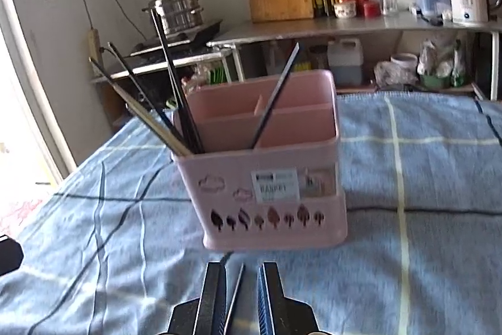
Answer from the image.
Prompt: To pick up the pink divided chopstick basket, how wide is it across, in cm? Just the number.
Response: 13.8

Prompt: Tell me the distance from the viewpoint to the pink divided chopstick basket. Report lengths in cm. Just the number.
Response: 30.7

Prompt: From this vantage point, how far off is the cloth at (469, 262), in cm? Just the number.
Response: 25.3

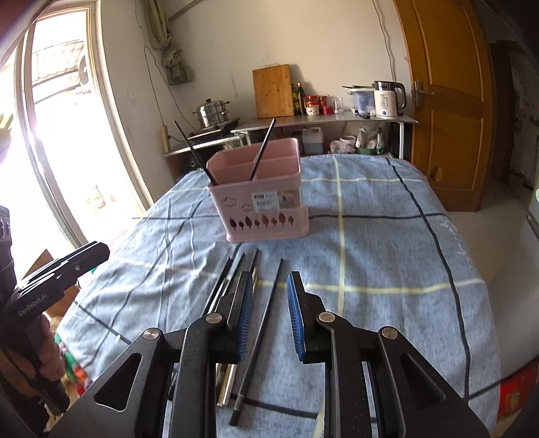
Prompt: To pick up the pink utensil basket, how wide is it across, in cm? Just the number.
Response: 13.7

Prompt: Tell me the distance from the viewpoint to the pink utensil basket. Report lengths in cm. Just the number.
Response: 32.2

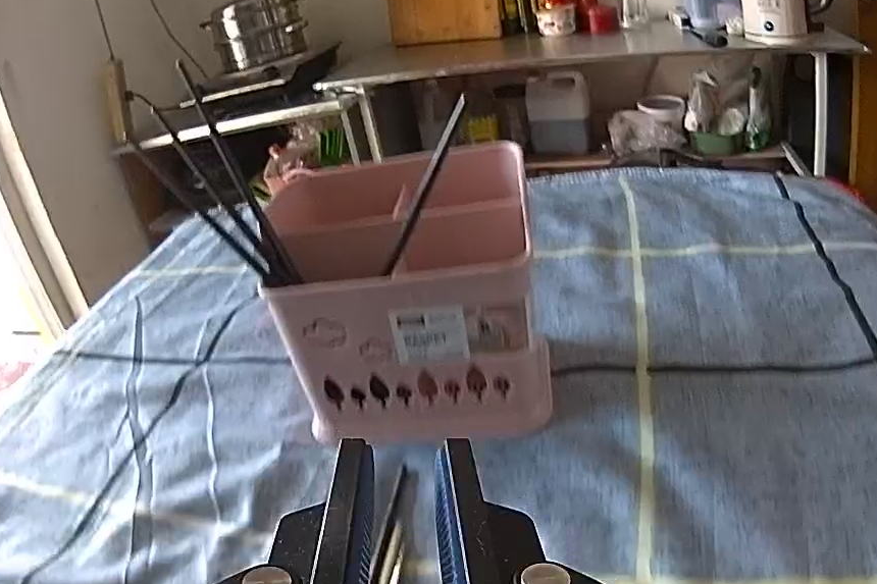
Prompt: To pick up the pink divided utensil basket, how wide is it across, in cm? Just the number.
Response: 13.8

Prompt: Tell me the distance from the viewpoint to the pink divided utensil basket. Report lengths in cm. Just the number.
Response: 33.6

